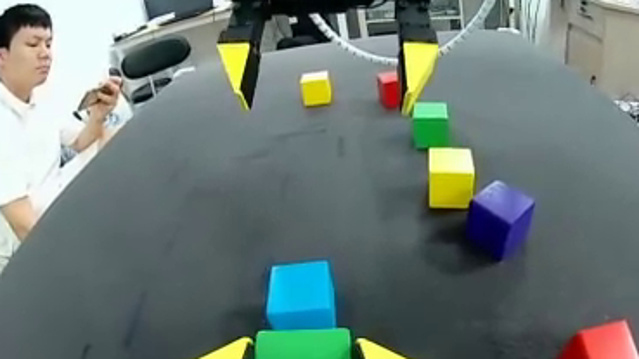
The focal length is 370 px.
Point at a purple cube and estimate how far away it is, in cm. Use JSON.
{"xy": [499, 219], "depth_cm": 18.2}
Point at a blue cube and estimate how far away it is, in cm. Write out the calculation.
Pixel: (298, 293)
Edges: (267, 294), (333, 294)
Apparent span = 333 - 267 = 66 px
Physical span ≈ 3.2 cm
Distance = focal length · physical span / apparent span = 370 · 3.2 / 66 = 17.9 cm
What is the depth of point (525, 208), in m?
0.18
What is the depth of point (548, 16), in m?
1.66
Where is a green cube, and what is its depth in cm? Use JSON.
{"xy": [430, 115], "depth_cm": 28.4}
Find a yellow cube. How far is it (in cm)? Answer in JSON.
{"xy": [449, 163], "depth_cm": 22.8}
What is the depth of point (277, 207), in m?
0.28
